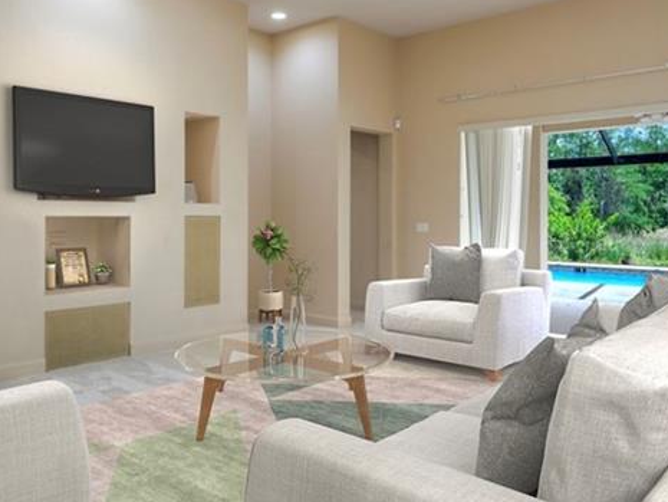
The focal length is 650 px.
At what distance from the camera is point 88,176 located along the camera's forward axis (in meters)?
4.55

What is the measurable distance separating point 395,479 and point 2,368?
374cm

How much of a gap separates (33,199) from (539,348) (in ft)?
12.7

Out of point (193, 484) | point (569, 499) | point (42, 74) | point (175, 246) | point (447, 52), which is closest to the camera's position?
point (569, 499)

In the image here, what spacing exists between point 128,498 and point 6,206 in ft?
8.45

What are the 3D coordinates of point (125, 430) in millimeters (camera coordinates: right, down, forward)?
(-1038, 884, 3170)

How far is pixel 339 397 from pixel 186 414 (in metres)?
0.90

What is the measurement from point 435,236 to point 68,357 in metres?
3.73

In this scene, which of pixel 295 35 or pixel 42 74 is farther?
pixel 295 35

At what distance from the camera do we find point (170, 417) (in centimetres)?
338

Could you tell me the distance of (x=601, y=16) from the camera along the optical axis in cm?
553

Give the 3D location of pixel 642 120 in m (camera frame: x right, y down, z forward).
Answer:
(2.61, -1.12, 5.63)

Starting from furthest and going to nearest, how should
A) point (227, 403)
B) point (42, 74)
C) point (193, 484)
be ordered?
point (42, 74)
point (227, 403)
point (193, 484)

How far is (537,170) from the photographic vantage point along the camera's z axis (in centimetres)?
666

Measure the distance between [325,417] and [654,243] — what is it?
5620mm

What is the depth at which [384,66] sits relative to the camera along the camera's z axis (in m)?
6.82

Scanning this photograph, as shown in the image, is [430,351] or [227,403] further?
[430,351]

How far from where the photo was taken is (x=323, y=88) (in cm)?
636

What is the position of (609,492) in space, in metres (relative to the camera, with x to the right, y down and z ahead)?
(0.48, 0.42, 1.18)

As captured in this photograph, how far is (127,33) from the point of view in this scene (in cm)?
485

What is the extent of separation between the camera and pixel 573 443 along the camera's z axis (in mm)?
1211

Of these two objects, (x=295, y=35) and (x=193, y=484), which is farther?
(x=295, y=35)

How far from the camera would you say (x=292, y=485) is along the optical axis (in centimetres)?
143
